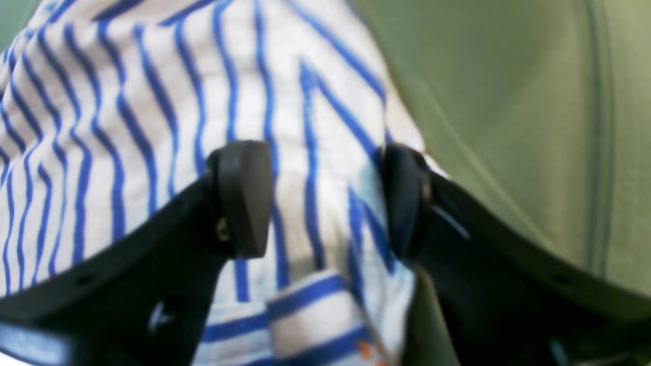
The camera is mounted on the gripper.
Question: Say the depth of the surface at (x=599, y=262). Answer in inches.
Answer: 4.0 in

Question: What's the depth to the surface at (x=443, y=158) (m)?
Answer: 0.121 m

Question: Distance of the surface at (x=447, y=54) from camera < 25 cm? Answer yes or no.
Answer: yes

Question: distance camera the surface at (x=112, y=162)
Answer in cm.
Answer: 14.1 cm

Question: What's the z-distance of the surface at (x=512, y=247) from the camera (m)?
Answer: 0.060 m

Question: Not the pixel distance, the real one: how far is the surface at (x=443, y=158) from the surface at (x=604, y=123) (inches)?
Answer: 2.5 in

